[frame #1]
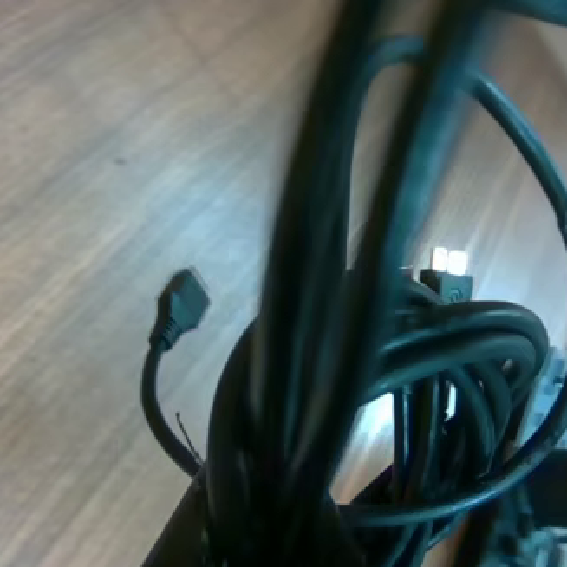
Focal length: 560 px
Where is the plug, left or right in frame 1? left
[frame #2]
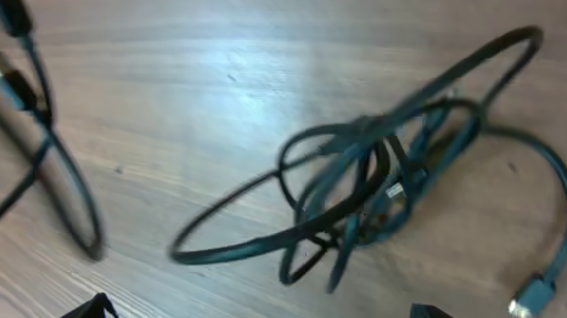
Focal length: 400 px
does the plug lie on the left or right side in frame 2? right
